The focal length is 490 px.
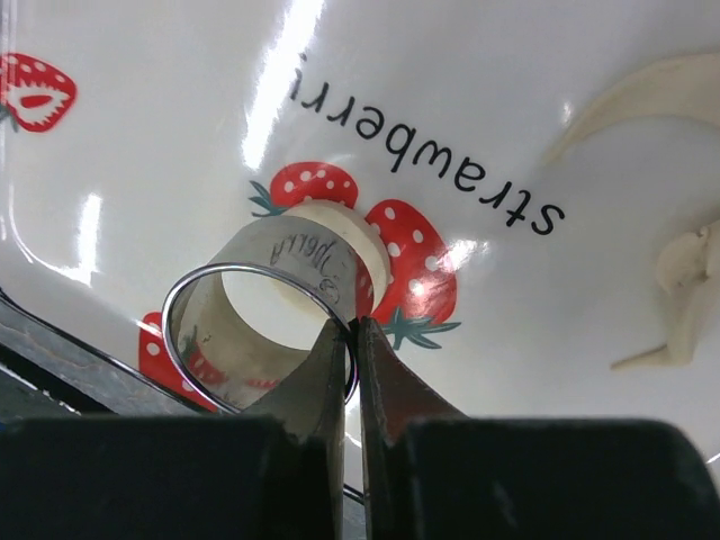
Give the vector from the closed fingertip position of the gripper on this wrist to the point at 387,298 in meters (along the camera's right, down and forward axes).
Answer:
(0.013, -0.006, 0.045)

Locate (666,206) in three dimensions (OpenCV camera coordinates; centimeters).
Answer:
(9.5, -2.0, 15.0)

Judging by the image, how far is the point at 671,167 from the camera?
0.475 ft

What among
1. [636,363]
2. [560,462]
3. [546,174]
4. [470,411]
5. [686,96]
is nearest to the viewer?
[560,462]

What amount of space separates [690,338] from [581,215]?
59mm

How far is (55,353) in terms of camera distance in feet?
0.90

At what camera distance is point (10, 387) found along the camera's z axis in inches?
11.87

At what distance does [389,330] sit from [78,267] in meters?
0.15

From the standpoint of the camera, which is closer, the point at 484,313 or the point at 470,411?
the point at 484,313

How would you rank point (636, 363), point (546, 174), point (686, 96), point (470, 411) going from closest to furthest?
point (686, 96), point (546, 174), point (636, 363), point (470, 411)

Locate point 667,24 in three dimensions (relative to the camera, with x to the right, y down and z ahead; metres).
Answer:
(0.082, -0.066, 0.129)

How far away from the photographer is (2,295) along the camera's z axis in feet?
0.78

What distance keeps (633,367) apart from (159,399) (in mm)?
235

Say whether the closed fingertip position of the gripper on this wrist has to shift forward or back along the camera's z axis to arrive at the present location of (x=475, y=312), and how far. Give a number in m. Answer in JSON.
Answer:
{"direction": "forward", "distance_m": 0.037}

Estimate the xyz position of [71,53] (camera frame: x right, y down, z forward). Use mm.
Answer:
(-108, -81, 181)

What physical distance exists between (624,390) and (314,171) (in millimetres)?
144

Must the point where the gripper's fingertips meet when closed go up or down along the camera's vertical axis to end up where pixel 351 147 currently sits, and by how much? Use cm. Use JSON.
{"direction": "up", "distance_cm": 6.0}

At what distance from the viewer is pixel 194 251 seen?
21.0cm

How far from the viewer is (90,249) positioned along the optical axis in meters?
0.23

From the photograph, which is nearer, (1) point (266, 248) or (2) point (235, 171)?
(1) point (266, 248)

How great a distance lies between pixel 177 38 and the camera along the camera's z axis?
0.551 feet

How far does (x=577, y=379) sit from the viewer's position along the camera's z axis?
0.19 meters

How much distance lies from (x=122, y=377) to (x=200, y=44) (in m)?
0.19

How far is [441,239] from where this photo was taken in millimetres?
176

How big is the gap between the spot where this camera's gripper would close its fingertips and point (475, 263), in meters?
0.06

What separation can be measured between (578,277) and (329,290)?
0.300 ft

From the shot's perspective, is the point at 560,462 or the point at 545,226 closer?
the point at 560,462
